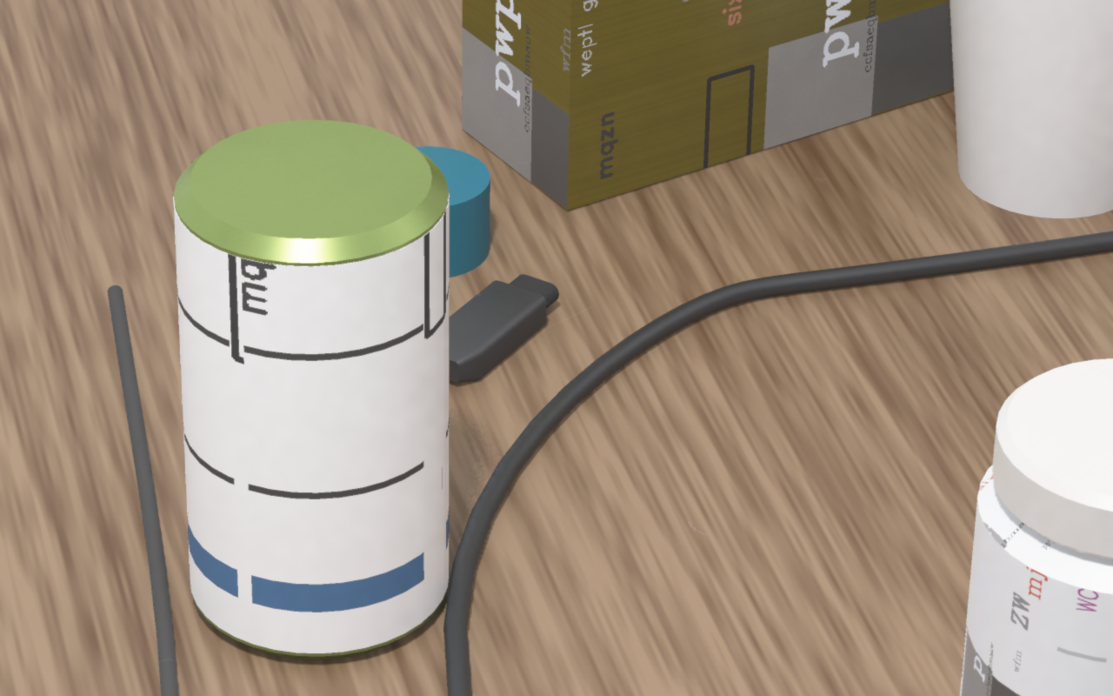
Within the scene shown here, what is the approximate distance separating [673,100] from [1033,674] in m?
0.401

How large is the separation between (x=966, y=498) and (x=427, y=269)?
0.620 ft

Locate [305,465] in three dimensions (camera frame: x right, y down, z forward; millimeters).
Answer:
(-60, 28, 916)

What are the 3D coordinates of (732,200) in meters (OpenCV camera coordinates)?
(0.053, -0.045, 1.151)

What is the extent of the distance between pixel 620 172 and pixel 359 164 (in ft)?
0.787

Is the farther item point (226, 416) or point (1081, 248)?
point (1081, 248)

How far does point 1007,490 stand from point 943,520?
24.1cm

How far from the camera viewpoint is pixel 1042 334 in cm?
108.9

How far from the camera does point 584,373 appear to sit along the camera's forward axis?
3.464ft

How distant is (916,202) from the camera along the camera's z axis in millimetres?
1152

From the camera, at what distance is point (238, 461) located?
92.1 cm

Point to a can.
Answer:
[315,385]

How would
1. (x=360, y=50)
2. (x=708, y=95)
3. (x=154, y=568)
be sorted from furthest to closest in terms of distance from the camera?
(x=360, y=50) > (x=708, y=95) > (x=154, y=568)

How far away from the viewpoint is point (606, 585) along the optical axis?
3.219 ft

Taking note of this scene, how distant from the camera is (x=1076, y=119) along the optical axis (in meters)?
1.122

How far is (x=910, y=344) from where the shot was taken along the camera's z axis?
108.3 cm

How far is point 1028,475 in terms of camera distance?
2.492 ft

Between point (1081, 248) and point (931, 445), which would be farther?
point (1081, 248)
